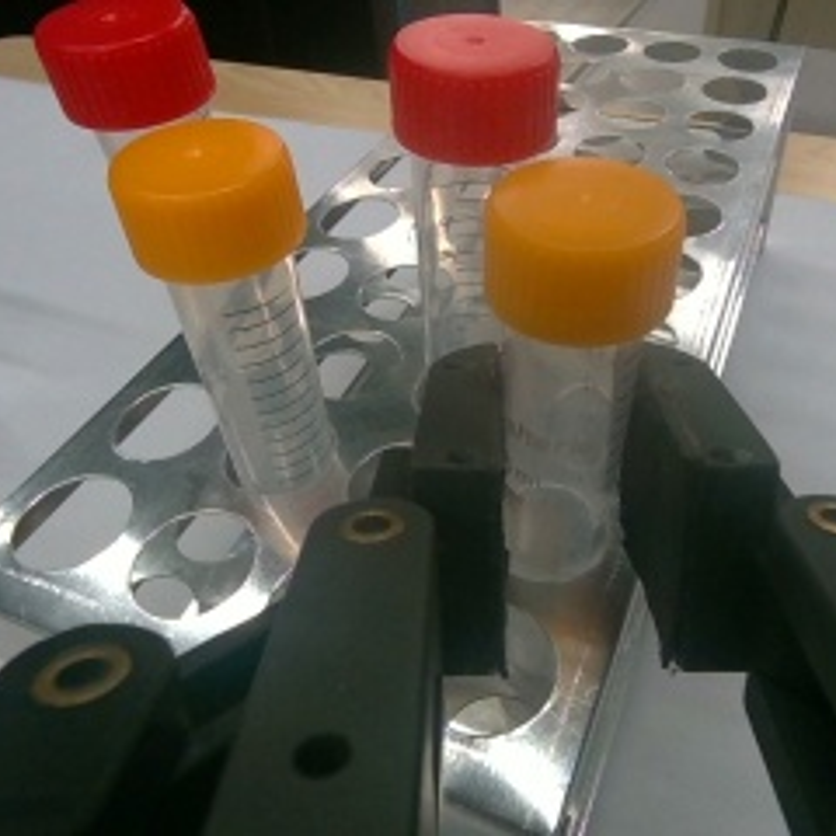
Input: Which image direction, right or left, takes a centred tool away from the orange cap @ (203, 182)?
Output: right
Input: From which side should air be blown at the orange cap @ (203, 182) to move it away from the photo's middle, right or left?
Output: right
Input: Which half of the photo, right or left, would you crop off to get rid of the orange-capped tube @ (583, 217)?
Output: right
